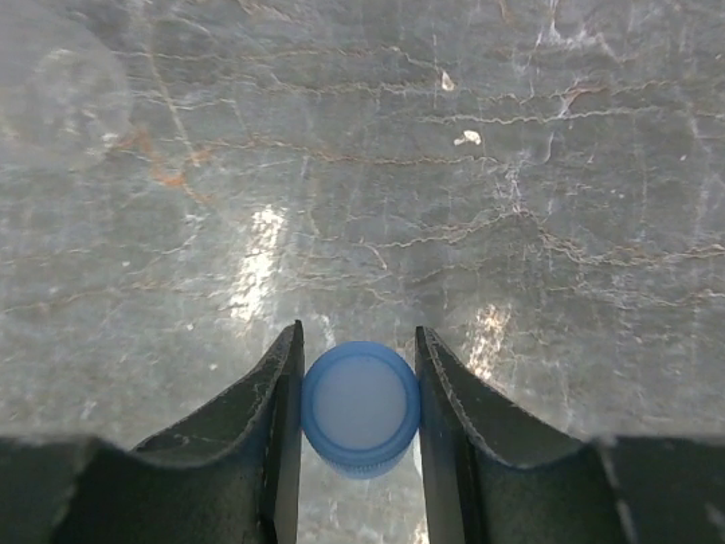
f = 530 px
Query: More than 9 cm between the camera and the surface at (x=510, y=128)?
Result: Yes
Query: What distance separates the surface at (x=239, y=286) from the camera? Answer in a sentence.
Result: It's about 24.0 cm away.
Query: Of the surface at (x=6, y=242) and the surface at (x=610, y=92), which sits deeper in the scene? Answer in a sentence.
Result: The surface at (x=6, y=242) is further away.
Query: What's the spatial distance between the surface at (x=420, y=323) and the surface at (x=606, y=54)? Tell me briefly.
Result: Around 13.8 cm, point to point.
Query: how far is the surface at (x=6, y=242) from the surface at (x=239, y=286) in real life
Tell me briefly.
Result: ~11.7 cm
